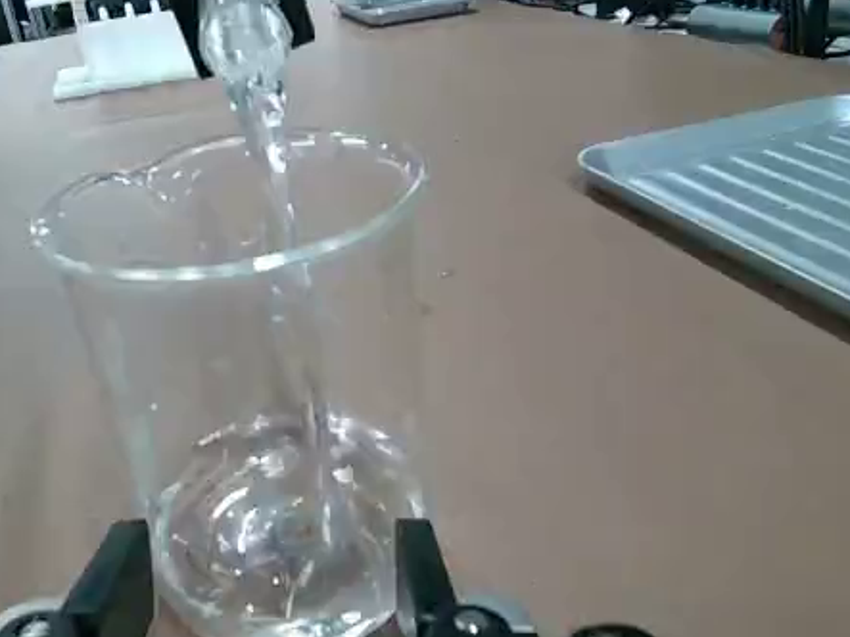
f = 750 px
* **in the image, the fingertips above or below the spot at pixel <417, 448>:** below
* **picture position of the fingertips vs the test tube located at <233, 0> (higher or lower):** lower
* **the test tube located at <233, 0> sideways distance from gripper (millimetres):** left: 14
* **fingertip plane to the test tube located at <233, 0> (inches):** 2.2
